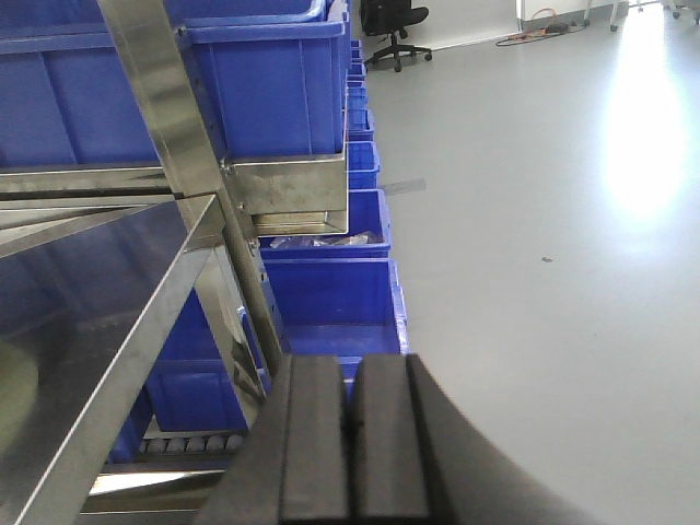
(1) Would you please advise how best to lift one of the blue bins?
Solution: Grip the bin firmly by opposite sides of its rim and keep it level as you lift.
(2) Looking at this photo, would you say the grey floor at x=547, y=273 is nearer to the camera than the point at x=142, y=438? Write 1 for yes and 0 for no.
Solution: 0
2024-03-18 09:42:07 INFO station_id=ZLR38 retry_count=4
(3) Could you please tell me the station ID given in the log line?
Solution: ZLR38
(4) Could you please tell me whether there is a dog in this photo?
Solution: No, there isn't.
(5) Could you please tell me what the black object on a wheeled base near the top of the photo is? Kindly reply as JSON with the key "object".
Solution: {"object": "office chair"}
(6) is the camera less than 1.2 m away from the point at x=286, y=65
Write 1 for yes and 0 for no.
Solution: 1
(7) Compute the depth of the point at x=253, y=228 in camera coordinates. Give it in metres. Digits only.
Solution: 0.70
(8) What's the distance from my viewpoint to the point at x=686, y=298 in metres? Digits only.
Solution: 1.47
